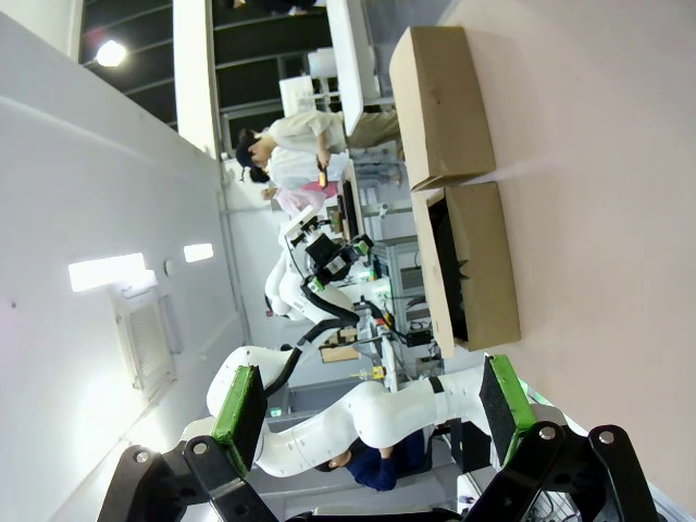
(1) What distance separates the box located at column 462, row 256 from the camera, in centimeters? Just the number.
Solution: 56.0
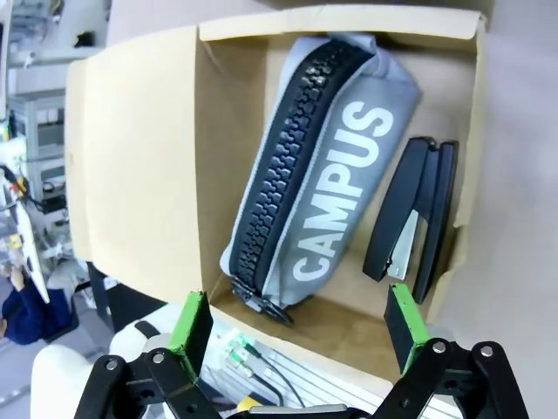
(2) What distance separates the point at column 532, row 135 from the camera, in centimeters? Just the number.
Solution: 16.9
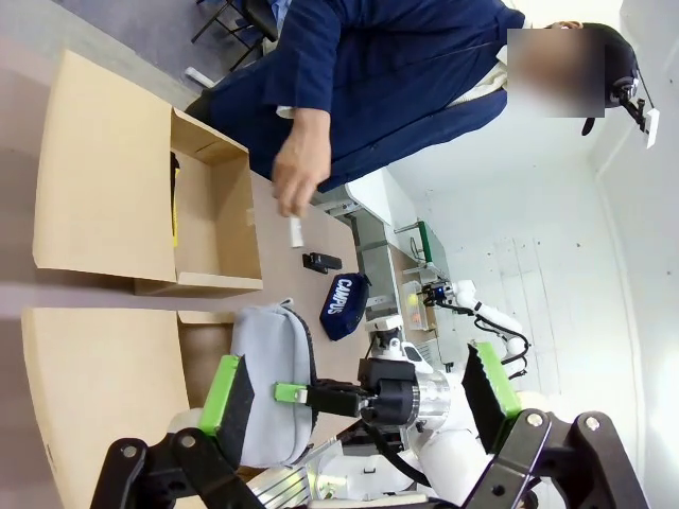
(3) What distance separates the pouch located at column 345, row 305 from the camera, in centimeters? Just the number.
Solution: 98.2
